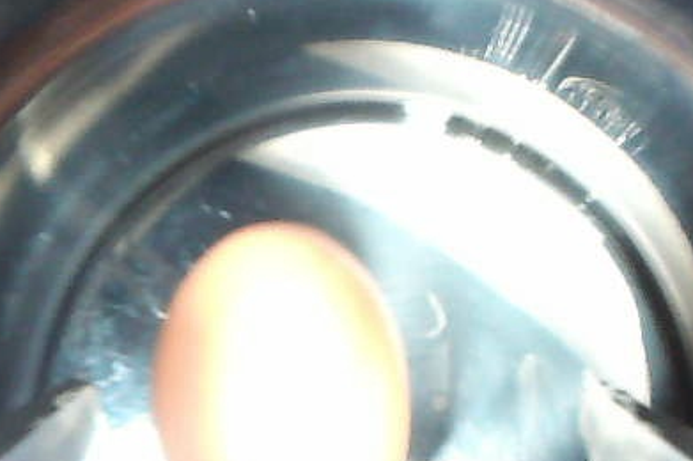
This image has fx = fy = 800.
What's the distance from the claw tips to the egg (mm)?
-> 26 mm
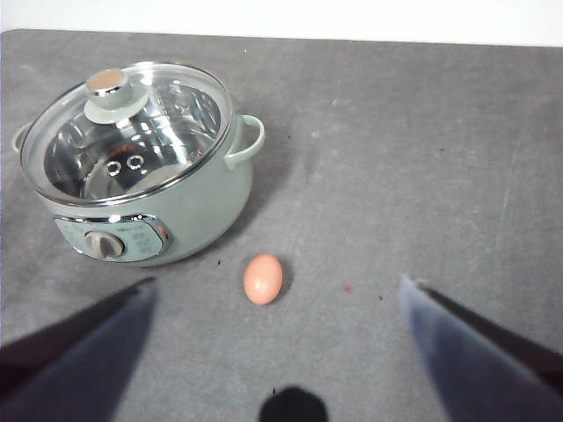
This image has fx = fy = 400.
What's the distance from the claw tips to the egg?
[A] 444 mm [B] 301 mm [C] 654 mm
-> B
